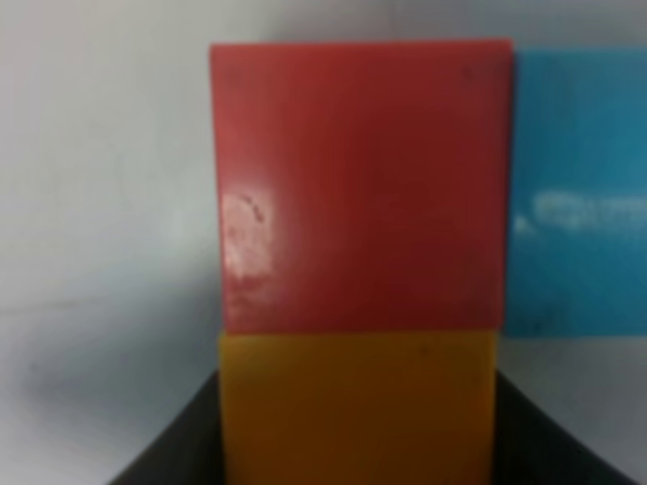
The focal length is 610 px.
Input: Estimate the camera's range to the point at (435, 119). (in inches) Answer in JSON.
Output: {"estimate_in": 3.5}
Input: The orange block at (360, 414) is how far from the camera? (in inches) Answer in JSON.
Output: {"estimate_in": 3.7}
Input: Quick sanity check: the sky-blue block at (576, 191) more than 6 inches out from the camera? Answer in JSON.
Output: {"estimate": false}
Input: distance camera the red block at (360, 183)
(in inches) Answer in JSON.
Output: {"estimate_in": 3.5}
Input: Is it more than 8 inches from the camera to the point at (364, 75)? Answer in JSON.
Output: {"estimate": false}
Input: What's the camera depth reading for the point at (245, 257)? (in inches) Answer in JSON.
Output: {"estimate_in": 3.6}
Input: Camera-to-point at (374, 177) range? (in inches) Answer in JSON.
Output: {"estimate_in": 3.5}
